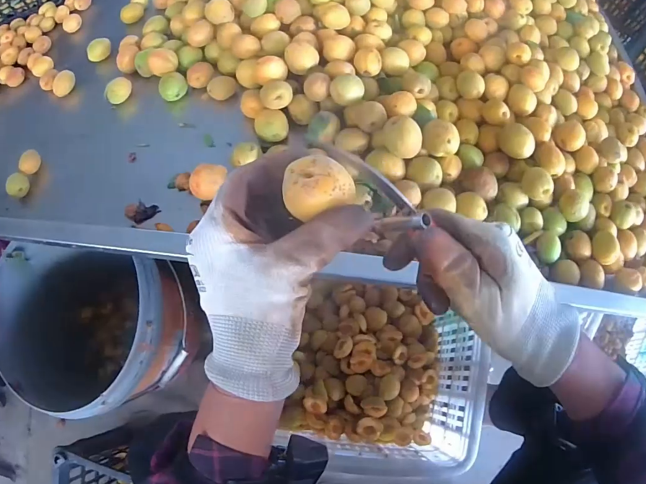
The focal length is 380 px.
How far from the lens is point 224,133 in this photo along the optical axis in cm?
49.0

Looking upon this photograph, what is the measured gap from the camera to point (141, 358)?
43.6 centimetres

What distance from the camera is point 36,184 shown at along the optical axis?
1.504ft

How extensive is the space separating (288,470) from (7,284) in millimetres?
612

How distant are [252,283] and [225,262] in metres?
0.021

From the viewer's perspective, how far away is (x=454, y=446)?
535 mm

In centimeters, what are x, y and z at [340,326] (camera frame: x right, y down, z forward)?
(3.5, 16.5, 73.1)

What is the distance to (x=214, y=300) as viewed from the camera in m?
0.210

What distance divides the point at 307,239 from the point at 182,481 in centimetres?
18.6

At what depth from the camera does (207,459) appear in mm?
202

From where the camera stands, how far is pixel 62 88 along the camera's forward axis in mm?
484

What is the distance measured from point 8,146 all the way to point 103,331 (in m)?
0.445

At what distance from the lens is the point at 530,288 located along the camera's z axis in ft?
0.679

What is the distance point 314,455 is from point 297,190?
0.611 feet

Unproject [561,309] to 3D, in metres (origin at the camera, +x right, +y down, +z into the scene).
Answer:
(0.163, 0.042, 0.219)

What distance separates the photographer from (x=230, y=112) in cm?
50.5

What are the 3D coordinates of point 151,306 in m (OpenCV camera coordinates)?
(-0.225, 0.081, 0.457)
